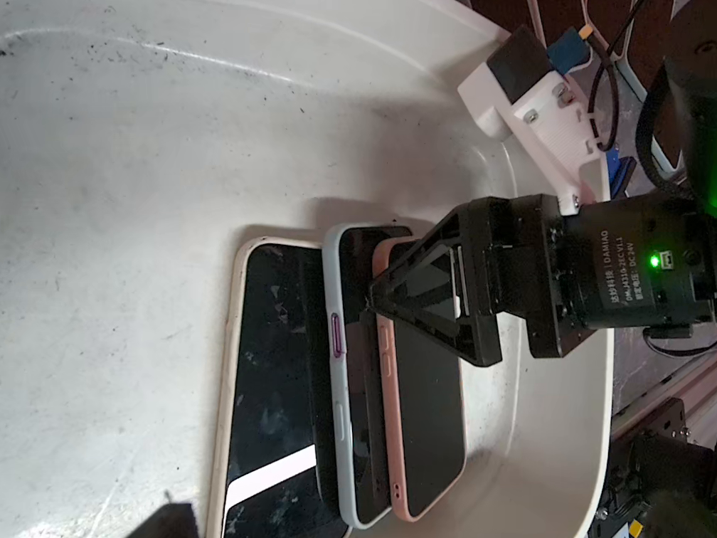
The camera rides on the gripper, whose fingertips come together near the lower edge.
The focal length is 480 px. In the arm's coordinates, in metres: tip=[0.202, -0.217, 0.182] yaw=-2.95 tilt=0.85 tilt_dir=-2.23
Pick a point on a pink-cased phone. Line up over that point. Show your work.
Pink-cased phone: pixel (428, 420)
Spot straight below the gripper: (192, 382)
Error right in the image ≈ 0.123 m
Error up in the image ≈ -0.033 m
Image right, in the arm's axes = (cos(yaw), sin(yaw)) = (cos(-2.95), sin(-2.95)) = (-0.982, -0.190)
Image up, in the arm's axes = (-sin(yaw), cos(yaw)) = (0.190, -0.982)
Move = error right × image right + error up × image up = 0.123 × (-0.982, -0.190) + (-0.033) × (0.190, -0.982) = (-0.127, 0.009) m
Target = tip + move = (0.202, -0.217) + (-0.127, 0.009) = (0.075, -0.208) m
Distance to move = √((-0.127)² + 0.009²) = 0.127 m
Lined up to begin with (within 0.02 m)? 0.127 ≥ 0.02, so no
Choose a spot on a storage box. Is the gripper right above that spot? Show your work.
Storage box: pixel (6, 197)
Spot straight below the gripper: (192, 382)
Error right in the image ≈ -0.068 m
Error up in the image ≈ 0.074 m
Image right, in the arm's axes = (cos(yaw), sin(yaw)) = (cos(-2.95), sin(-2.95)) = (-0.982, -0.190)
Image up, in the arm's axes = (-sin(yaw), cos(yaw)) = (0.190, -0.982)
Move = error right × image right + error up × image up = -0.068 × (-0.982, -0.190) + 0.074 × (0.190, -0.982) = (0.081, -0.060) m
Target = tip + move = (0.202, -0.217) + (0.081, -0.060) = (0.283, -0.277) m
Distance to move = √(0.081² + (-0.060)²) = 0.101 m
Lined up (within 0.02 m)? 0.101 ≥ 0.02, so no
